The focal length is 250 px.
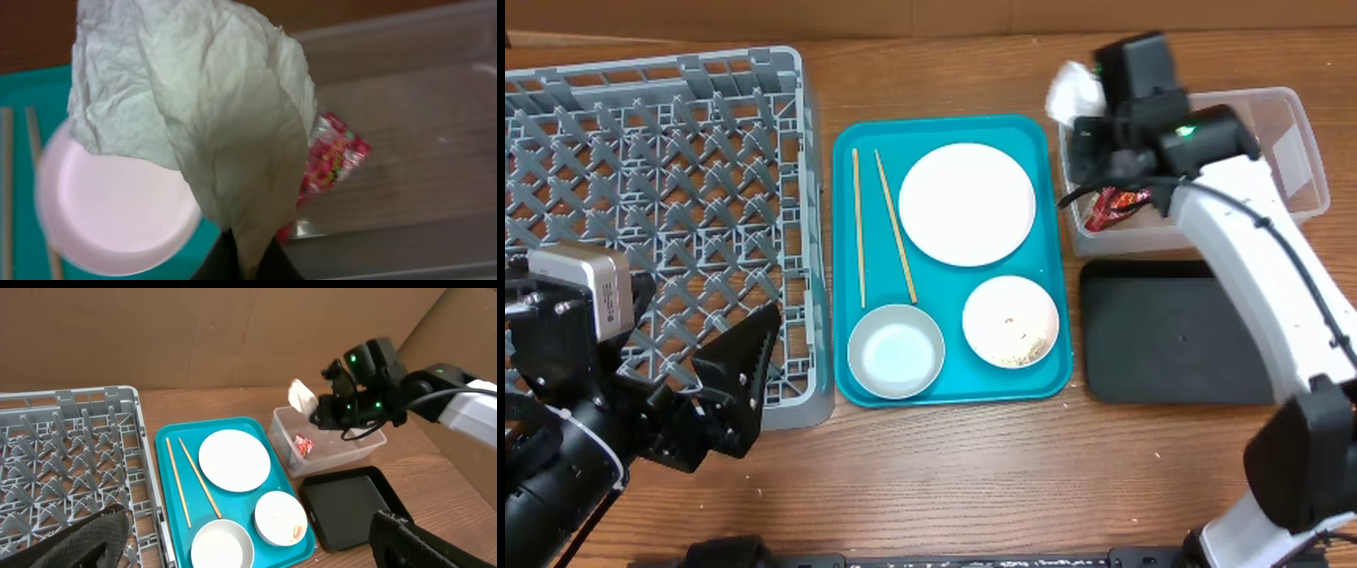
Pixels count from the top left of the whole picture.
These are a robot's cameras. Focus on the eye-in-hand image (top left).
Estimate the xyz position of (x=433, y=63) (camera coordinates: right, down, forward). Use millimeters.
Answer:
(203, -82, 271)

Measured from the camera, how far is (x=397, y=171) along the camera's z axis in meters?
0.264

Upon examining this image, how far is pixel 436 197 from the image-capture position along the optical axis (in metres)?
0.256

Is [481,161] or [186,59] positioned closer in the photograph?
[186,59]

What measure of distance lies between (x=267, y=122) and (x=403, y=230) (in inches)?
9.47

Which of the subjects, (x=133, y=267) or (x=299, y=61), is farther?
(x=133, y=267)

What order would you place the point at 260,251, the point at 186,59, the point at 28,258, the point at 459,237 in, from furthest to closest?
the point at 28,258 > the point at 459,237 > the point at 186,59 > the point at 260,251

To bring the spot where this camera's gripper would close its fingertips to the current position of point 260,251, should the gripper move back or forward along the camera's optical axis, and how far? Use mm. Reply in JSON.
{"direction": "back", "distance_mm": 28}

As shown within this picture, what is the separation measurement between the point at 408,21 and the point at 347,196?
0.204 m

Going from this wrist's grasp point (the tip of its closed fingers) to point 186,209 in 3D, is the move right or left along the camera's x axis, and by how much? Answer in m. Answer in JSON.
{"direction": "left", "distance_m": 0.063}

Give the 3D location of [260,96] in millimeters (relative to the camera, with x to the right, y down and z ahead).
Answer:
(5, -16, 95)

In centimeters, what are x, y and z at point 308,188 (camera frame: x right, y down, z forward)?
(6.4, 5.1, 25.8)

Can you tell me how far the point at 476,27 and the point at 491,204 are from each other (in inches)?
7.13

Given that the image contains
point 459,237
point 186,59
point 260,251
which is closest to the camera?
point 260,251

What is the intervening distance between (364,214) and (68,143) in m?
0.331

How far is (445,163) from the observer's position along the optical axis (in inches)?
10.24

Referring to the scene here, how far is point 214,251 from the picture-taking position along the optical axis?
0.067 metres

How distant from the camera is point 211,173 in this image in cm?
9.3

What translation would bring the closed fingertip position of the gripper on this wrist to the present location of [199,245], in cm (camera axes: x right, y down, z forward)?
(-5.0, 8.0, 17.6)

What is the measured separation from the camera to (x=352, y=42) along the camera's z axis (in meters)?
0.282

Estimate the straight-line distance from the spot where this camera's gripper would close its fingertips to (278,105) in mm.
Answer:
49

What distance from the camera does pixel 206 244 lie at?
0.886ft

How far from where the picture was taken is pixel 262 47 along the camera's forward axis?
3.75 inches

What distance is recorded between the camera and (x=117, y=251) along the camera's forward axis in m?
0.266

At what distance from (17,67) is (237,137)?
15.10 inches

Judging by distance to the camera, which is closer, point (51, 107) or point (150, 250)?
point (150, 250)

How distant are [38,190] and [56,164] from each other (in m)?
0.033
